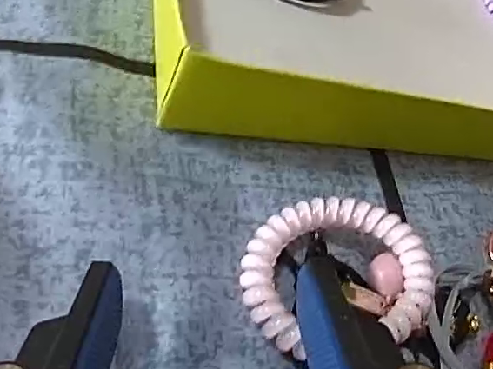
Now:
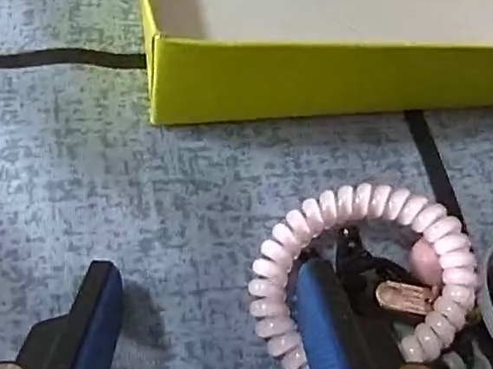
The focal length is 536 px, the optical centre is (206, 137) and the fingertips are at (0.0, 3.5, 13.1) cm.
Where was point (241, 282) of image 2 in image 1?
[227, 272]
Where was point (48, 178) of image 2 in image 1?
[62, 158]
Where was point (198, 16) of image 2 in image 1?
[204, 37]
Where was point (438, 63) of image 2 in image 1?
[407, 111]
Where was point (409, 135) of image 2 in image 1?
[372, 170]
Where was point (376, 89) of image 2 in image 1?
[352, 126]
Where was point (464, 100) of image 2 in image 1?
[424, 146]
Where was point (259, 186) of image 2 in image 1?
[246, 193]
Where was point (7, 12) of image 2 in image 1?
[29, 3]
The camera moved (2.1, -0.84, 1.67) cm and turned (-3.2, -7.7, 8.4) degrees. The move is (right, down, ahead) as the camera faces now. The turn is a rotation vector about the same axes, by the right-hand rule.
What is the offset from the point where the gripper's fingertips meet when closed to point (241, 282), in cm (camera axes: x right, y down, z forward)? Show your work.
Same point in image 1: (227, 272)
Lens distortion: small
Without the rotation = (227, 272) rotated by (3.2, 7.7, -8.4) degrees = (317, 233)
Disparity in x = 317 - 241 = 76 px
Pixels from centre = 317 - 206 = 111 px
Depth = (focal length * move right - pixels from centre * move ahead) / disparity = (536 * 2.1 - 111 * 1.67) / 76 = (1125.6 - 185.37) / 76 = 940.23 / 76 = 12.4 cm
Right of the camera = (x - centre x) * depth / focal length = (241 - 206) * 12.4 / 536 = 0.8 cm
Down from the camera = (y - centre y) * depth / focal length = (282 - 137) * 12.4 / 536 = 3.4 cm
From the fingertips = (right, down, depth) - fingertips = (0.8, 3.4, 12.4) - (0.0, 3.5, 13.1) = (0.8, -0.1, -0.7) cm
Between the fingers? yes
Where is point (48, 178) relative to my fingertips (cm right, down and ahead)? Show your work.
Same point in image 1: (62, 158)
Lens distortion: small
Without the rotation = (62, 158) rotated by (3.2, 7.7, -8.4) degrees = (139, 143)
Disparity in x = 139 - 48 = 91 px
Pixels from centre = 139 - 206 = -67 px
Depth = (focal length * move right - pixels from centre * move ahead) / disparity = (536 * 2.1 - (-67) * 1.67) / 91 = (1125.6 - (-111.89)) / 91 = 1237.49 / 91 = 13.6 cm
Right of the camera: about -4.2 cm
Down from the camera: about 1.1 cm
From the fingertips = (right, down, depth) - fingertips = (-4.2, 1.1, 13.6) - (0.0, 3.5, 13.1) = (-4.2, -2.4, 0.5) cm
Between the fingers? no
